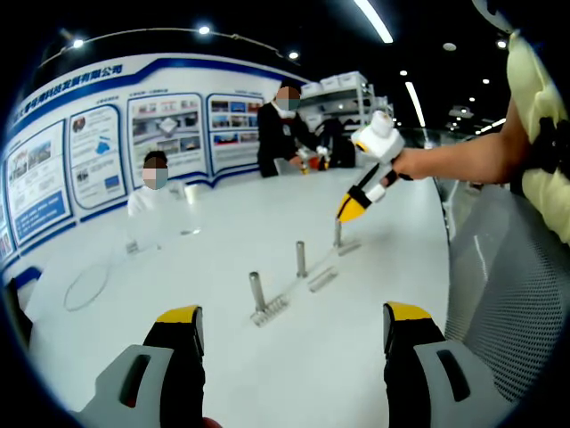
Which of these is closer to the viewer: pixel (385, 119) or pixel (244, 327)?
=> Pixel (244, 327)
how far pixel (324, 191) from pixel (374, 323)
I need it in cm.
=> Around 69.3 centimeters
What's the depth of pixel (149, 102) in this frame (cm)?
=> Around 134.7 centimeters
